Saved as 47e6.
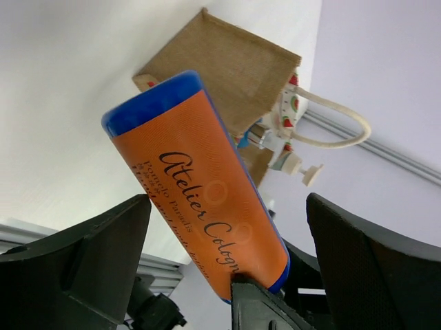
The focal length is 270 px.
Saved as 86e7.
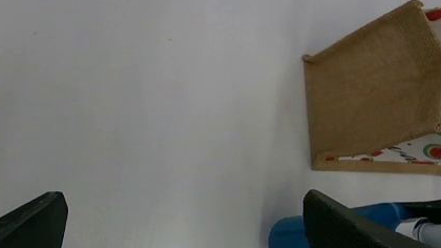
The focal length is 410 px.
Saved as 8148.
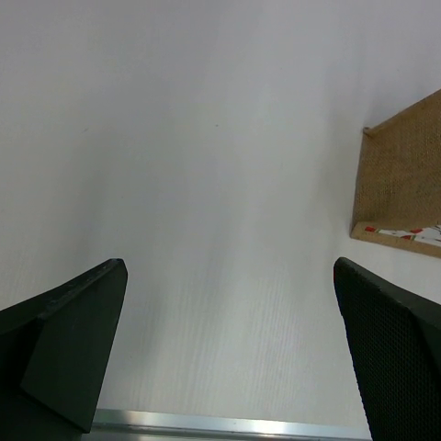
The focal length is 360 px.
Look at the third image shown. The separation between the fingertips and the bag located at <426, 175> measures 29.2 cm.
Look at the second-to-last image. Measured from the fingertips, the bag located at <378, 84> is 33.2 cm away.
